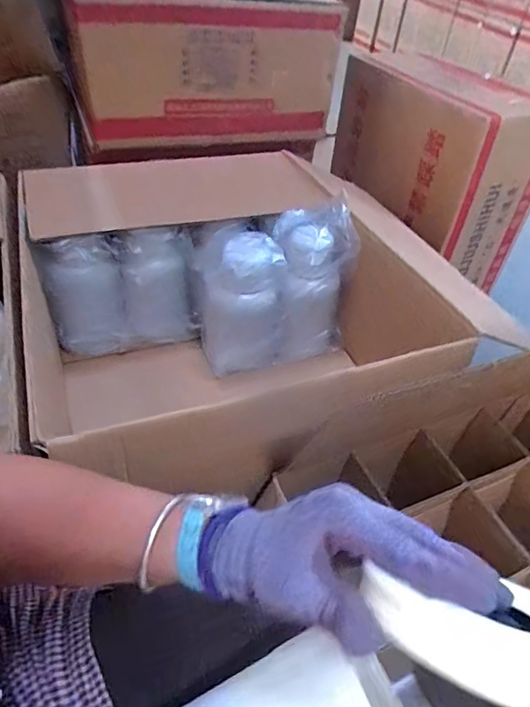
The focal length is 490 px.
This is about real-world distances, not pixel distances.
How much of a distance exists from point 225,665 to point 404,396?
359 mm

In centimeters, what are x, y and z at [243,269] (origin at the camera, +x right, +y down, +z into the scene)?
(-3.4, -13.3, 77.0)

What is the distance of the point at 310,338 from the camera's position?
0.916 m

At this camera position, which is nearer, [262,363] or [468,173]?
[262,363]

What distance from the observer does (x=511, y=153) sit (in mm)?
1021

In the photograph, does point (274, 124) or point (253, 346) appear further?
point (274, 124)

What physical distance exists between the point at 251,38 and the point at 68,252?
537 millimetres

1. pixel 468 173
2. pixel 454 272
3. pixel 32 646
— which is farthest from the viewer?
pixel 454 272

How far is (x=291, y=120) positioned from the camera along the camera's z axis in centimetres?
118.4

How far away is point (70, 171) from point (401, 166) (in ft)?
2.942

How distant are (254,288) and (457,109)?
2.014ft

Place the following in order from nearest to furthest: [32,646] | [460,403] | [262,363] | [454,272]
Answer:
[32,646]
[460,403]
[262,363]
[454,272]

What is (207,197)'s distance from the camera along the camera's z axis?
1.089 meters

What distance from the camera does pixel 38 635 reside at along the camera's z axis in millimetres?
414

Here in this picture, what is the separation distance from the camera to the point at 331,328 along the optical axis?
3.005ft

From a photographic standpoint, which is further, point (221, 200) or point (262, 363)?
point (221, 200)

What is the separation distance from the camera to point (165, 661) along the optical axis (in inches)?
15.24

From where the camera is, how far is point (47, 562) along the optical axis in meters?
0.332

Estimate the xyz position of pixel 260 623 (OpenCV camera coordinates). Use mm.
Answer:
(-4, 214, 387)

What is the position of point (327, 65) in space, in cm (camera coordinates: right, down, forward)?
(13.0, -60.4, 102.2)

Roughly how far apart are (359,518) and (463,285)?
3.538 feet

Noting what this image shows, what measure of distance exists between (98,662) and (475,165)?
3.537 feet

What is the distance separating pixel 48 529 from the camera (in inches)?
13.11
